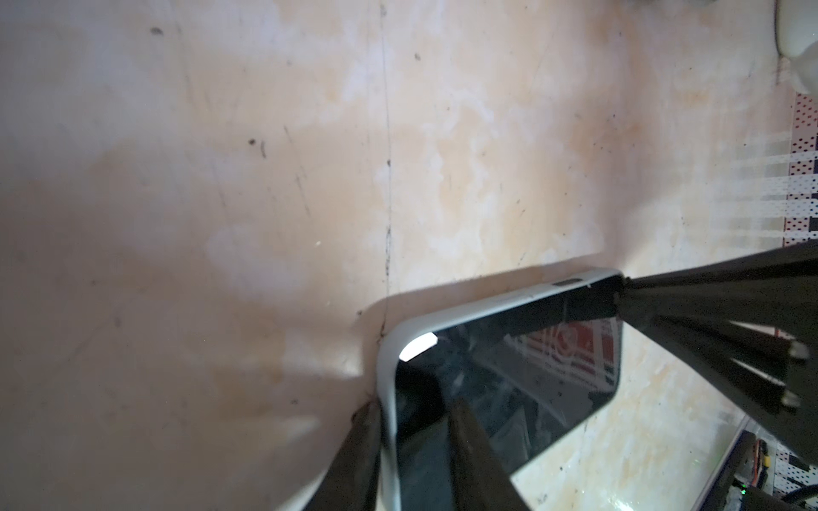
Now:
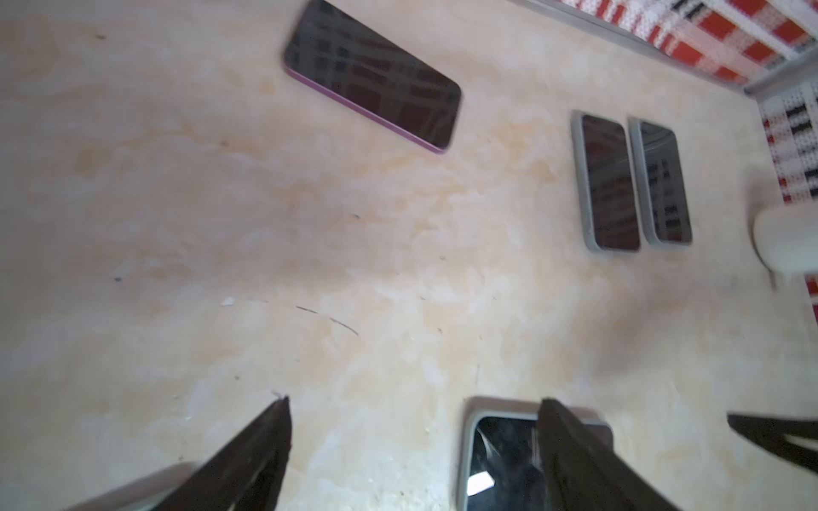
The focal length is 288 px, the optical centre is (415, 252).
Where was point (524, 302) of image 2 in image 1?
[486, 76]
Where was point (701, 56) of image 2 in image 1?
out of view
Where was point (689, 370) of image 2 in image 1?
[697, 195]
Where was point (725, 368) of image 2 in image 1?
[725, 189]
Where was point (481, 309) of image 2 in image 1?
[381, 85]
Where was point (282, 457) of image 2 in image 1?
on the gripper
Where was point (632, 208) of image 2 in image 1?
out of view
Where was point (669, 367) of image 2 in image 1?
[680, 193]
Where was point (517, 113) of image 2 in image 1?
out of view
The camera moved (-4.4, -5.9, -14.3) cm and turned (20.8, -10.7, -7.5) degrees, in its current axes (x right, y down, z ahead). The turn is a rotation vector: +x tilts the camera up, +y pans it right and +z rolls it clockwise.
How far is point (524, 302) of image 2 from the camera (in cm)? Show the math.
In image 1: (486, 76)
Lens distortion: small, but non-square pixels can throw off triangulation
Depth ≈ 26.2 cm
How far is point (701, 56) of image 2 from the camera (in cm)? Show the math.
In image 1: out of view, so can't triangulate
Depth ≈ 48.0 cm
